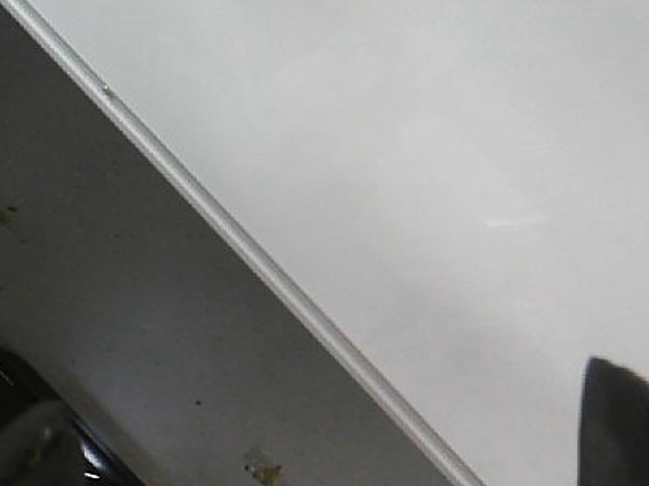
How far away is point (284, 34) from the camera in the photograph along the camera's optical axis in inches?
14.81

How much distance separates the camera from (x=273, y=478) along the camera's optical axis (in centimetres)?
105.2

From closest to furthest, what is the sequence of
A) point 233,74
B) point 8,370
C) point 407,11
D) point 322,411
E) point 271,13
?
1. point 407,11
2. point 271,13
3. point 233,74
4. point 8,370
5. point 322,411

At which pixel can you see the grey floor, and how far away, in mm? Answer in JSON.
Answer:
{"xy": [58, 243], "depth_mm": 1114}

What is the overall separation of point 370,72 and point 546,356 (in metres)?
0.153

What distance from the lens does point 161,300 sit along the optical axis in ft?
3.615

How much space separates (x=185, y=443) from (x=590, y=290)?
2.677ft

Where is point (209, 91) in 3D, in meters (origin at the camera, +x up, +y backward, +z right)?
(0.081, -0.421, -0.062)

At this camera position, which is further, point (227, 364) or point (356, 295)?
point (227, 364)

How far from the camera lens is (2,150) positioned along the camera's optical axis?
114.0 centimetres

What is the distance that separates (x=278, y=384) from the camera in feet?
3.555

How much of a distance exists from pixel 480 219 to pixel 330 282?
10.4 cm

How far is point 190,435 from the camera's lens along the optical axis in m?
1.057

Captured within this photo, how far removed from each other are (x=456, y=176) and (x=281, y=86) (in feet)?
0.333

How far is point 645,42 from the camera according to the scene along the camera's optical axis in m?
0.285

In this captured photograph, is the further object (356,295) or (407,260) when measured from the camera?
(356,295)

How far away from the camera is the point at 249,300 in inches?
43.69

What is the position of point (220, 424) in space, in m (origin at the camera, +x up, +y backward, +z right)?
(-0.246, -1.064, -0.140)
